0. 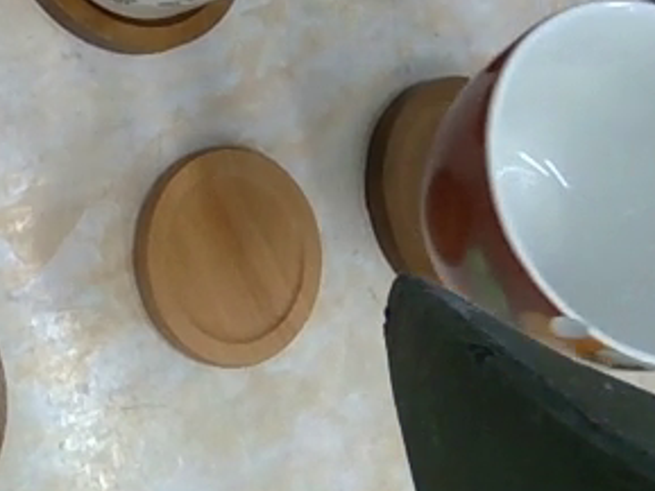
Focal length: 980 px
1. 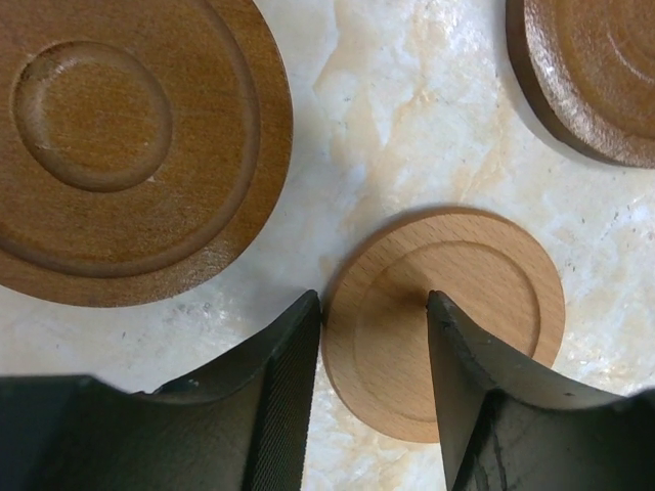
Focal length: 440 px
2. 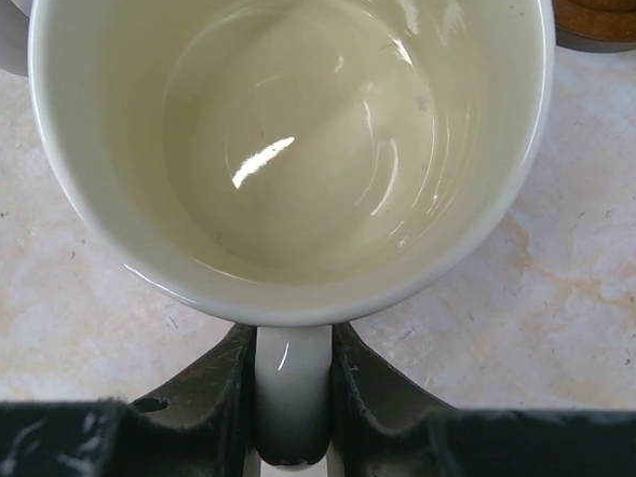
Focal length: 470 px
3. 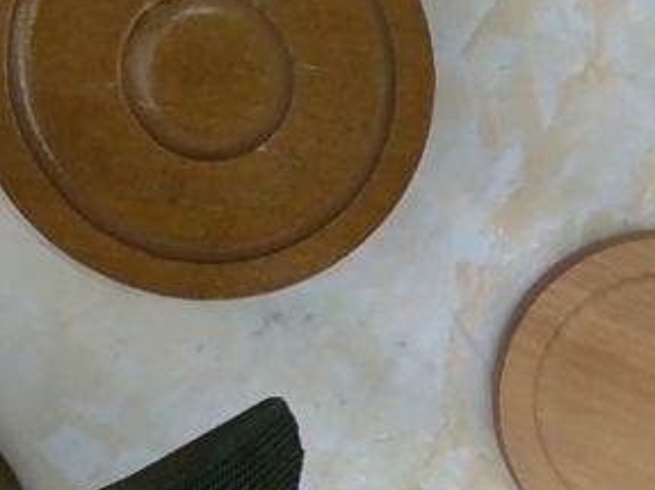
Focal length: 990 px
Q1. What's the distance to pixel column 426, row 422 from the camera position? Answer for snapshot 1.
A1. 0.165 meters

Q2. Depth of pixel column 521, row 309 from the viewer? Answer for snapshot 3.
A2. 0.257 meters

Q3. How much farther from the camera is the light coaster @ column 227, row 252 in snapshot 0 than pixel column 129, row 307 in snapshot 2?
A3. 0.223 meters

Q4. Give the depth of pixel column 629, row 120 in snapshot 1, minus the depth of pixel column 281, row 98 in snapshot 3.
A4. -0.119 meters

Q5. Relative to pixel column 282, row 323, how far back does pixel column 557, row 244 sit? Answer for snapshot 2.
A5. 0.092 meters

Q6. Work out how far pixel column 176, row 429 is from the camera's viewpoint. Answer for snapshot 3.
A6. 0.272 meters

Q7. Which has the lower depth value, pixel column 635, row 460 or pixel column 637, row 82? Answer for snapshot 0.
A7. Pixel column 635, row 460

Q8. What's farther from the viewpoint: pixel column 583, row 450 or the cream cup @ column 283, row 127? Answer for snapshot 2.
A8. The cream cup @ column 283, row 127

